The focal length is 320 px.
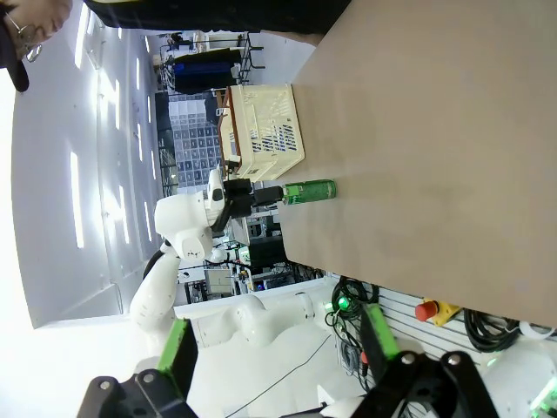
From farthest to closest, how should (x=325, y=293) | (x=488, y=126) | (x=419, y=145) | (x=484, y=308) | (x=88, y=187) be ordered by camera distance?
(x=88, y=187), (x=325, y=293), (x=419, y=145), (x=484, y=308), (x=488, y=126)

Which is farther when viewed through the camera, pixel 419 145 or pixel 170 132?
pixel 170 132

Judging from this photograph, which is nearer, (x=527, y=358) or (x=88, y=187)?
(x=527, y=358)

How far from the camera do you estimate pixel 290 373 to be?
1564mm

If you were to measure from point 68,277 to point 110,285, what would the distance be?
3.140ft

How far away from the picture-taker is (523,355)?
0.37m

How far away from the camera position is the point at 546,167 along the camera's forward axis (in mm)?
259

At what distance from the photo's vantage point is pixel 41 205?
2332mm

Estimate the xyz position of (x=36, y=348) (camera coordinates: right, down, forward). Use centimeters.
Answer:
(-146.3, 79.6, 133.6)

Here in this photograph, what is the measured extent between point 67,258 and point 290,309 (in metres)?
2.75

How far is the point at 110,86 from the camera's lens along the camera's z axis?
405.0cm

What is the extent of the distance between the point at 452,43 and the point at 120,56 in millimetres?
5619

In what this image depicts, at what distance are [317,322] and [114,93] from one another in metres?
4.75

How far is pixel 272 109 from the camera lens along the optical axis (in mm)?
954

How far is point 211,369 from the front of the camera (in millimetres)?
1486

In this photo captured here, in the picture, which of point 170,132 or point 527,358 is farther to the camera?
point 170,132

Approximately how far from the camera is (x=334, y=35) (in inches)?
25.10

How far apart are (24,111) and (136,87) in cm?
349.9

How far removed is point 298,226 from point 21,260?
94.17 inches

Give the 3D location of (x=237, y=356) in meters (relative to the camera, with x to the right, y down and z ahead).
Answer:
(-0.234, 0.742, 1.525)

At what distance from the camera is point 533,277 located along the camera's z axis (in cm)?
29.0

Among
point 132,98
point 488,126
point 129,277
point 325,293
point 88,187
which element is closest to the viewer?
point 488,126

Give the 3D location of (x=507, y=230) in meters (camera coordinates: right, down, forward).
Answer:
(0.289, 0.019, 0.327)
